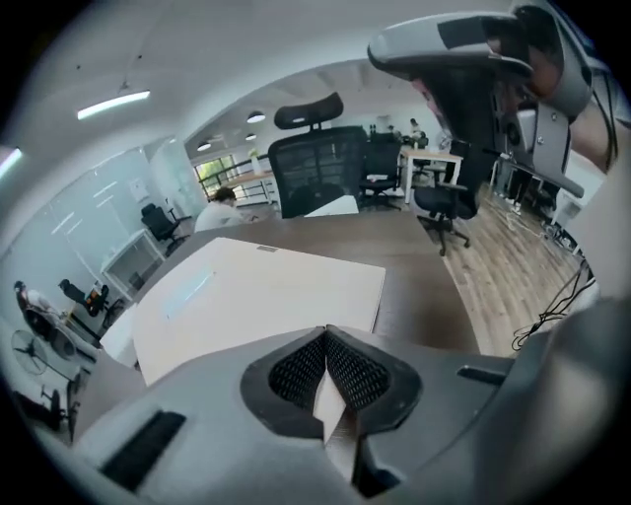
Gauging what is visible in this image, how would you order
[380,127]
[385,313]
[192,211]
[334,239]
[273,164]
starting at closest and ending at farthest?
[385,313], [334,239], [273,164], [192,211], [380,127]

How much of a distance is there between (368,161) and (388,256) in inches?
82.66

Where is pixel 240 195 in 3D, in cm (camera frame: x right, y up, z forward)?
(-208.4, 149.7, 347.7)

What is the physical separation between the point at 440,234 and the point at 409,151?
1442mm

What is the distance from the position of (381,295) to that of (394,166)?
209.6cm

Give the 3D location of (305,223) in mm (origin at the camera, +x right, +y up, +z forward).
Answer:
(-40, 80, 394)

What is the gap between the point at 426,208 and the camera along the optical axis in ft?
3.597

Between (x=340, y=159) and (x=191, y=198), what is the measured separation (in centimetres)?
452.2

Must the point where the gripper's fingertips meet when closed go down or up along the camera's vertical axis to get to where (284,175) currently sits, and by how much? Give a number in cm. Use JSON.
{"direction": "up", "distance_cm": 49.6}

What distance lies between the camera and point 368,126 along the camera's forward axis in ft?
16.221

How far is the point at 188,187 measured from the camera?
2.991 metres

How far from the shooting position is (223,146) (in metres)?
4.187

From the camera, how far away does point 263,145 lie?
473.4 cm

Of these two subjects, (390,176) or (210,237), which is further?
(390,176)

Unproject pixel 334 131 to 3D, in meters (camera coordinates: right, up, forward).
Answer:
(0.071, 0.595, 0.610)

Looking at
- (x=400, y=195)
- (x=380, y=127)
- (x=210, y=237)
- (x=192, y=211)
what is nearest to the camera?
(x=210, y=237)

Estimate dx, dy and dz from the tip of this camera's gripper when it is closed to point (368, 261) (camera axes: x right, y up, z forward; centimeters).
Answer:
(7.4, 3.9, 13.7)

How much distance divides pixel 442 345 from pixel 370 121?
7.352m

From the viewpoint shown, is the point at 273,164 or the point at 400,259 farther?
the point at 273,164

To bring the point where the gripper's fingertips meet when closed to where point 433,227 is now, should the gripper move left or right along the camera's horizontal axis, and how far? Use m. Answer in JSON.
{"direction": "right", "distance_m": 1.157}

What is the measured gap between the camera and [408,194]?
1976 millimetres

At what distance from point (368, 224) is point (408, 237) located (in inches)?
3.89

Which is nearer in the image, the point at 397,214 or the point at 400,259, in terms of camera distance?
the point at 400,259

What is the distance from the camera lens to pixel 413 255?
0.238 meters

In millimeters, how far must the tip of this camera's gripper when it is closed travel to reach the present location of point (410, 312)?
119

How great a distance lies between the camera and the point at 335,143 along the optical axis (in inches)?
25.09

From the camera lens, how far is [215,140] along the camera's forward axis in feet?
12.613
